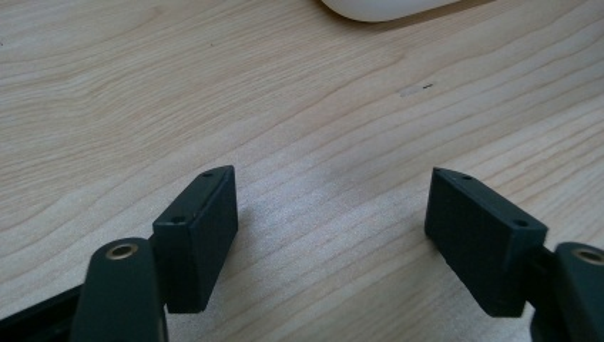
Estimate how far from the lens the spot at pixel 83,213 is. Reply in plain English.
Roughly 109 millimeters from the viewpoint.
Which of these is closer to the viewer: the spot at pixel 544,157 or the spot at pixel 479,32? Reply in plain English.
I'd say the spot at pixel 544,157.
Please tell me the depth of the spot at pixel 470,97 as seen from the camera. Reply in plain English.
The depth is 136 millimeters.
Tell me how far into the scene the spot at pixel 278,32 sits, measured from the camera. Reply in plain English.
Approximately 157 millimeters.
